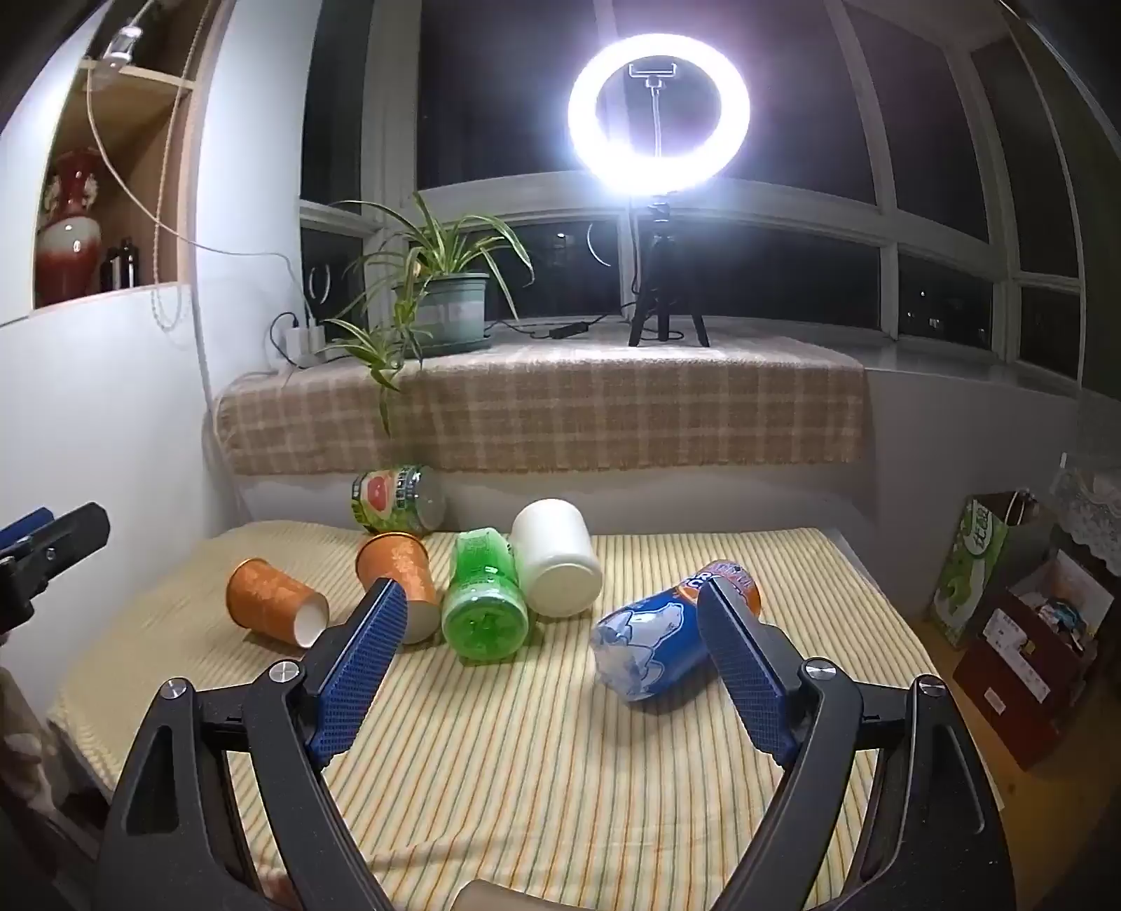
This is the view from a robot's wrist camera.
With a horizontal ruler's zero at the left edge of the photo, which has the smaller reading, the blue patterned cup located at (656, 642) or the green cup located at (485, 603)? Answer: the green cup
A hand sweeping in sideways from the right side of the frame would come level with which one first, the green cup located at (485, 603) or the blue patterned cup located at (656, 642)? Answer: the blue patterned cup
